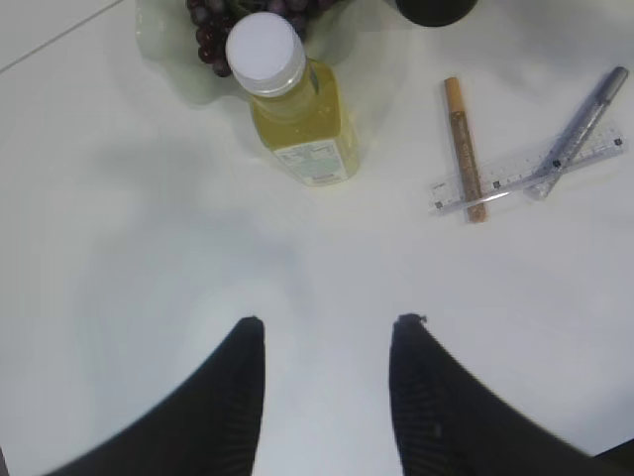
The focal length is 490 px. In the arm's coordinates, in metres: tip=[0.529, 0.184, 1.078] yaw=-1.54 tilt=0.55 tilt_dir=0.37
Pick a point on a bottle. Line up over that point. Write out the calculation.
Bottle: at (300, 118)
Spot straight below the gripper: (392, 312)
Error right in the image ≈ -0.047 m
Error up in the image ≈ 0.123 m
Image right, in the arm's axes = (cos(yaw), sin(yaw)) = (cos(-1.54), sin(-1.54)) = (0.031, -1.000)
Image up, in the arm's axes = (-sin(yaw), cos(yaw)) = (1.000, 0.031)
Move = error right × image right + error up × image up = -0.047 × (0.031, -1.000) + 0.123 × (1.000, 0.031) = (0.122, 0.051) m
New position = tip + move = (0.529, 0.184) + (0.122, 0.051) = (0.651, 0.235) m
Distance to move = √(0.122² + 0.051²) = 0.132 m
Lined up already (within 0.02 m)? 0.132 ≥ 0.02, so no
